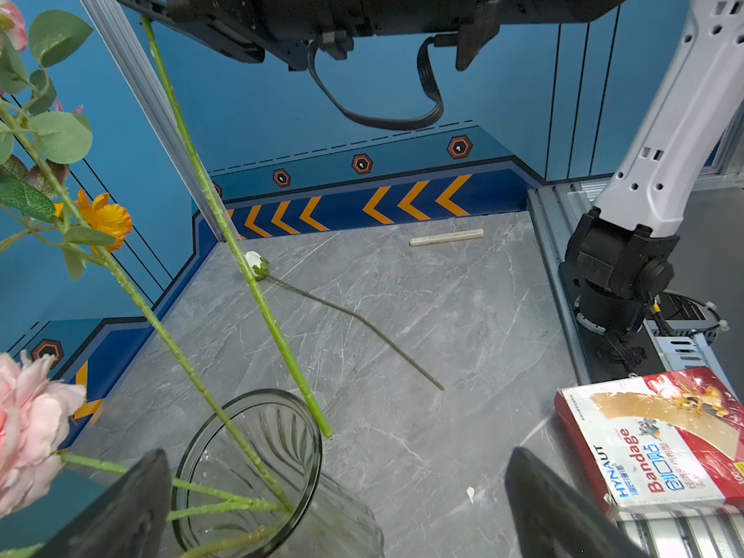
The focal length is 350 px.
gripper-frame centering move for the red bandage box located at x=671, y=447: Right 29.3 cm / down 17.6 cm.
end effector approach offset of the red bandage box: 13.9 cm.
